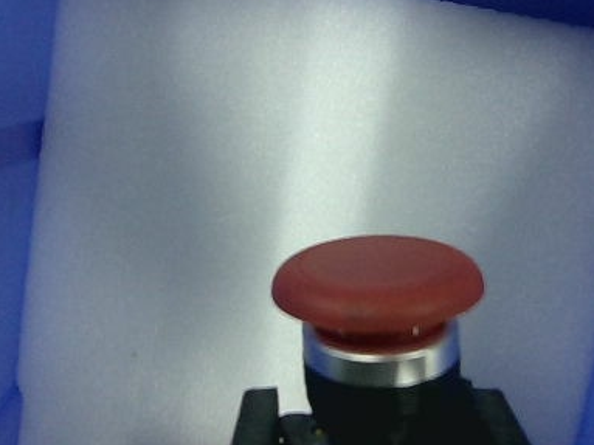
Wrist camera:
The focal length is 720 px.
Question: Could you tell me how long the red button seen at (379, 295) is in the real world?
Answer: 4.0 cm

